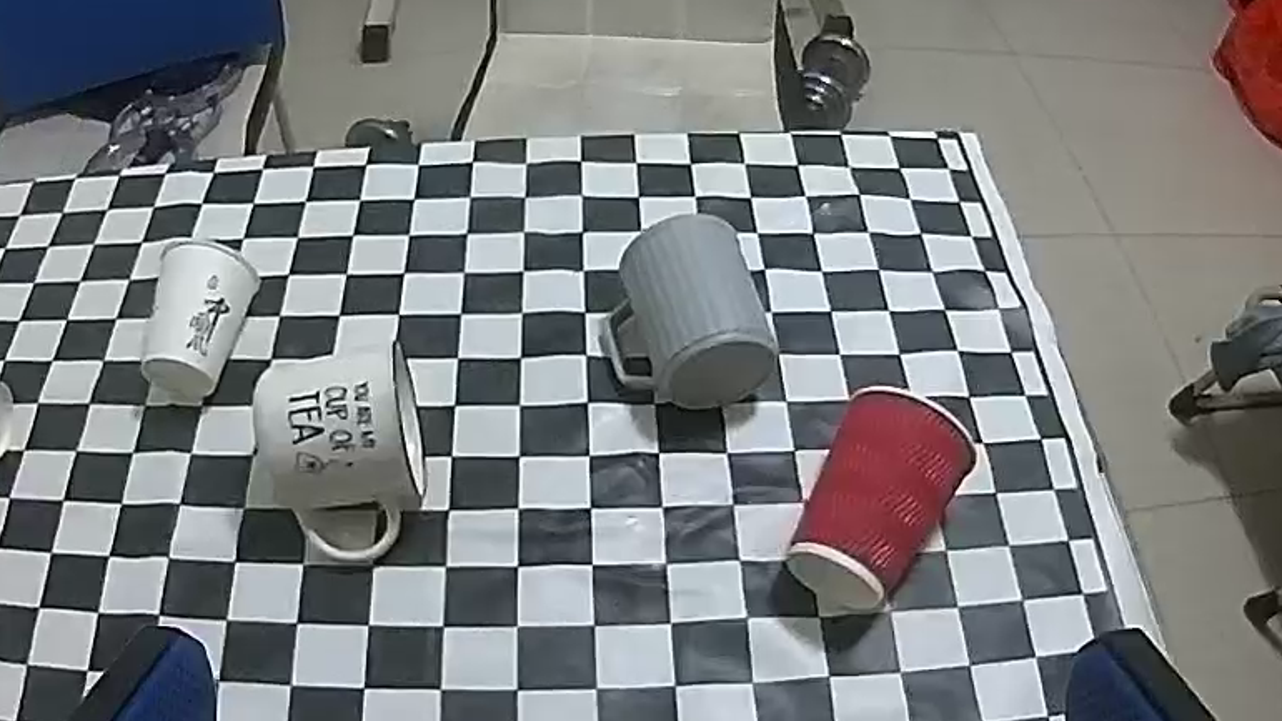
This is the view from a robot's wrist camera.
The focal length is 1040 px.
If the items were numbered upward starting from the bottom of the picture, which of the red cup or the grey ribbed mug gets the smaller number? The red cup
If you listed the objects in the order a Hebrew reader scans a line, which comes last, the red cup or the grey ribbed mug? The grey ribbed mug
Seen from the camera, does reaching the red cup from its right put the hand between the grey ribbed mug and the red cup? No
